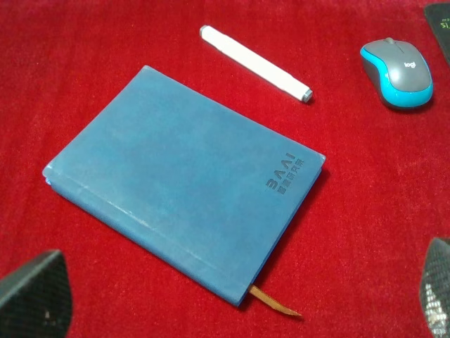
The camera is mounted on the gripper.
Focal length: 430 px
breadth of the pen (inches) = 0.7
the pen compared to the notebook, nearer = notebook
